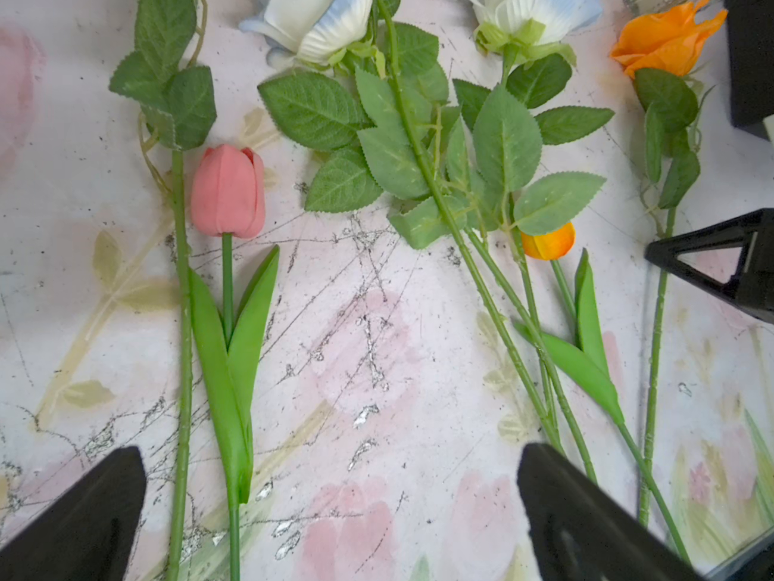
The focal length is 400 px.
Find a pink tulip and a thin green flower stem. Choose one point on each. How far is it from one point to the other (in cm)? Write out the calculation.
Pink tulip: pixel (229, 175), depth: about 19.0 cm
Thin green flower stem: pixel (662, 287), depth: about 33.9 cm
Difference across the image: about 33.5 cm
Depth difference = 33.9 - 19.0 = 14.9 cm
Total distance = sqrt(difference across the image^2 + depth difference^2) = sqrt(33.5^2 + 14.9^2) = 36.7 cm
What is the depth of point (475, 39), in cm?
29.2
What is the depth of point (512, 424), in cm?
27.4
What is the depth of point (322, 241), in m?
0.238
